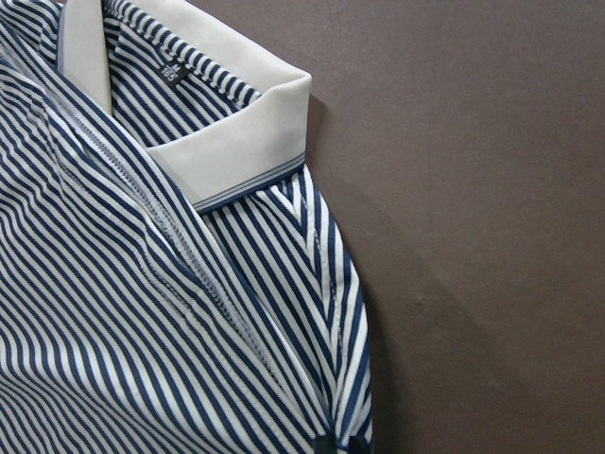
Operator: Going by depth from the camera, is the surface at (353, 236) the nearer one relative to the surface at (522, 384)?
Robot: no
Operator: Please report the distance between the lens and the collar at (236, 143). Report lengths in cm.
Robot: 20.5 cm
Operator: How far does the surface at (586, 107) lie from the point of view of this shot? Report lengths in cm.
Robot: 17.0 cm
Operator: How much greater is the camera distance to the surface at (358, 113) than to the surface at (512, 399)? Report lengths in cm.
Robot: 4.0 cm
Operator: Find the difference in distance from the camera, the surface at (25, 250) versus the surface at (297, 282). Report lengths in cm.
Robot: 5.3 cm
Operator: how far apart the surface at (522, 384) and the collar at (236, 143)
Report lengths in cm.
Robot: 15.5 cm
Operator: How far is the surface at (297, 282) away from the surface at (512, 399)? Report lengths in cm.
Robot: 9.5 cm
